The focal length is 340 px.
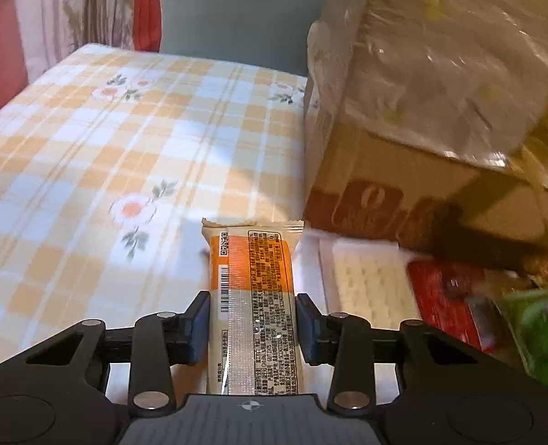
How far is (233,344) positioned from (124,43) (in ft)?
1.994

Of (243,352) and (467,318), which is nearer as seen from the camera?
(243,352)

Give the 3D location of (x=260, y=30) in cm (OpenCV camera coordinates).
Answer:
(-4.3, -72.5, 113.9)

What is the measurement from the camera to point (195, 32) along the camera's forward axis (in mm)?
973

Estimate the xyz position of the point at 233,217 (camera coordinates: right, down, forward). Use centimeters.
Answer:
(-2.6, -0.3, 21.6)

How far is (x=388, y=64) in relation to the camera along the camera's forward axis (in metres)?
0.134

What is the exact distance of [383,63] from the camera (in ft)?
0.438

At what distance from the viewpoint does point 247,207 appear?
8.84 inches

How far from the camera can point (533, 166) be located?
0.154 metres

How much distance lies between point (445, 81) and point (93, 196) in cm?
22.0

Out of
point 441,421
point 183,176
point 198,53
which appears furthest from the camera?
point 198,53

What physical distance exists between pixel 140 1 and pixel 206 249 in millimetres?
577

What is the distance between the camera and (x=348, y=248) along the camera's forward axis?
215 mm

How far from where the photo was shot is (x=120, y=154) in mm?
238

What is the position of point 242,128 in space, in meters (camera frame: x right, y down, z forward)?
(-0.026, -0.082, 0.285)

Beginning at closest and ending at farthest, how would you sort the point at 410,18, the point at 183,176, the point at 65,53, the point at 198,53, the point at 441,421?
the point at 441,421
the point at 410,18
the point at 183,176
the point at 65,53
the point at 198,53

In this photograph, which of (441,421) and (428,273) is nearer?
(441,421)

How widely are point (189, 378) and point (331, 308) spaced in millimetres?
86

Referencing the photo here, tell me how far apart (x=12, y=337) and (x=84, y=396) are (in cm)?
12.8

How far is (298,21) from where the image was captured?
122.5 cm

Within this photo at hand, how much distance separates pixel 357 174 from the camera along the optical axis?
18.3 cm

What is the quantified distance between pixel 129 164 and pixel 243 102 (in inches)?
5.30

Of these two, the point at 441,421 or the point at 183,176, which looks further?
the point at 183,176
